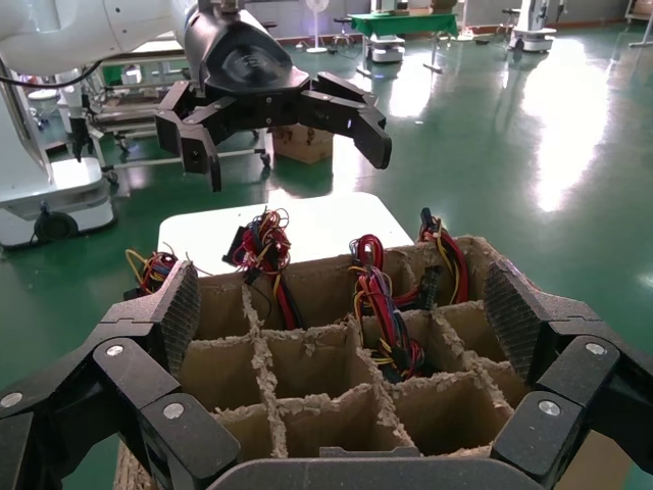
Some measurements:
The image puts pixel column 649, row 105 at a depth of 4.42m.
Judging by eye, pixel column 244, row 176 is 3.08m from the camera.
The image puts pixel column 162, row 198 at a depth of 2.86m.
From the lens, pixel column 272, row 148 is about 3.31m away.
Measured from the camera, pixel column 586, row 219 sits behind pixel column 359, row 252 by 2.13m.
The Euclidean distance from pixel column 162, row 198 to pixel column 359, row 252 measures 2.61m.
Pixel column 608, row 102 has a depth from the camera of 4.51m.
